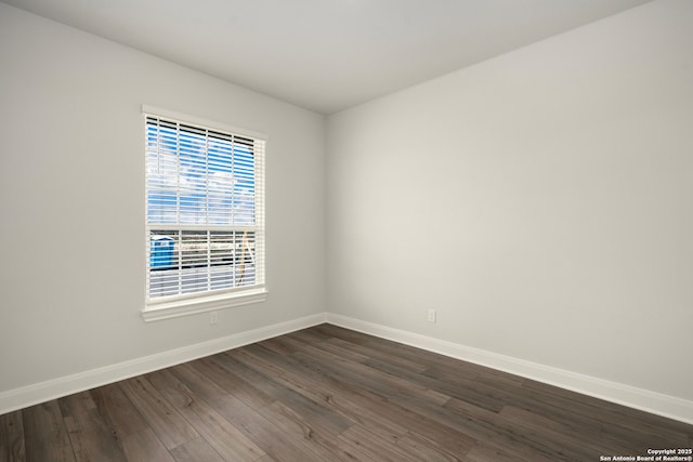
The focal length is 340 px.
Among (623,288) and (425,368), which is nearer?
(623,288)

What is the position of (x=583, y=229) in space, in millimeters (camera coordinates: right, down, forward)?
(1786, -8, 2545)

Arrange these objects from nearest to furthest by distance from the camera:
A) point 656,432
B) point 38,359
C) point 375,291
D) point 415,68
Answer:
point 656,432
point 38,359
point 415,68
point 375,291

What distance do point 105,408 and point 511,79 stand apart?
401cm

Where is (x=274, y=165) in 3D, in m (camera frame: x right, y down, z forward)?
(-0.84, -0.77, 3.91)

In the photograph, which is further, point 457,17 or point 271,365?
point 271,365

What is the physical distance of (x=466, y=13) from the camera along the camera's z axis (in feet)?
7.78

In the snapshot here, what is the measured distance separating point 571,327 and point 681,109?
1.65m

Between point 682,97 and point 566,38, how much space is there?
89cm

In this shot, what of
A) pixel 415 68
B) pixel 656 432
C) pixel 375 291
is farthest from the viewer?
pixel 375 291

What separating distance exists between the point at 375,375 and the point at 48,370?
2451 millimetres

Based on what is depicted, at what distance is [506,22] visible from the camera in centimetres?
247

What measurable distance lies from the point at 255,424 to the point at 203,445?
12.5 inches

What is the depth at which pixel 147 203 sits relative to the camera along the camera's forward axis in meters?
2.97

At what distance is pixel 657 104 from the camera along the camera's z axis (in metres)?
2.27

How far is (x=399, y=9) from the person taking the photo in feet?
7.65

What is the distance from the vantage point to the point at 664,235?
224 cm

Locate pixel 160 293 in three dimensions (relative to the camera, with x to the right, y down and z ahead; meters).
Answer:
(-1.69, 0.57, 3.06)

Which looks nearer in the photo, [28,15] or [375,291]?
[28,15]

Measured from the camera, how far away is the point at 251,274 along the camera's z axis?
3.79 meters

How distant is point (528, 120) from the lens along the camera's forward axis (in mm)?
2799

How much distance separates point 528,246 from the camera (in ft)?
9.21

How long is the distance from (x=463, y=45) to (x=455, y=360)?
2.78m
